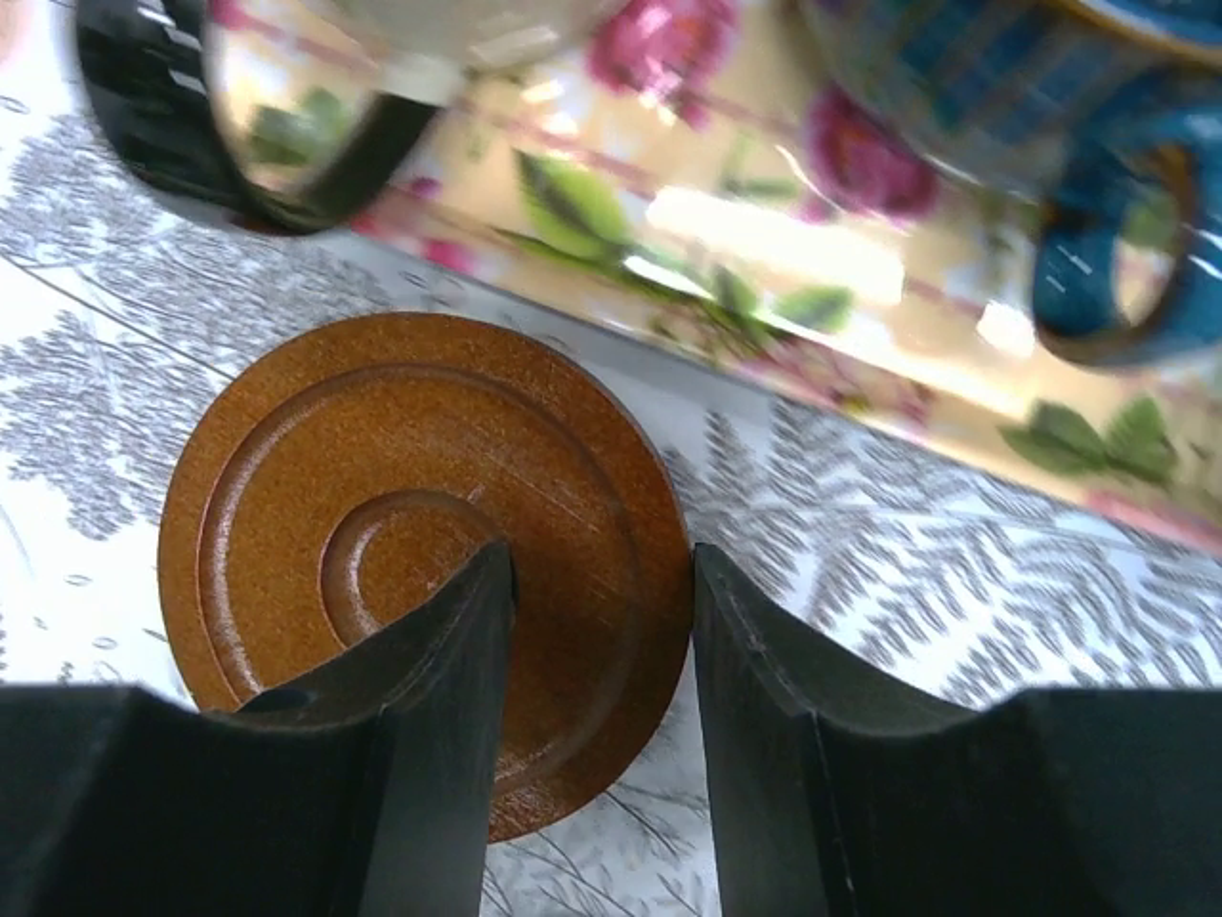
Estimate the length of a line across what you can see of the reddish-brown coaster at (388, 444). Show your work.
Actual size ≈ 10.7 cm
Edges: (189, 443), (680, 666)
Size in the image = sqrt((680 - 189)^2 + (666 - 443)^2) = 539 px
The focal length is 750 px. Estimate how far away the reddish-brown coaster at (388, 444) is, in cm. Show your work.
Distance from the camera = focal length * actual size / size in the image = 750 * 10.7 / 539 = 14.9 cm
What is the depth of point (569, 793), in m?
0.151
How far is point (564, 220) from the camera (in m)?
0.144
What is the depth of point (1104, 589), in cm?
14.9
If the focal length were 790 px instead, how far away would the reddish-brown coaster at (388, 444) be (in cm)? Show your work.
Distance from the camera = focal length * actual size / size in the image = 790 * 10.7 / 539 = 15.7 cm
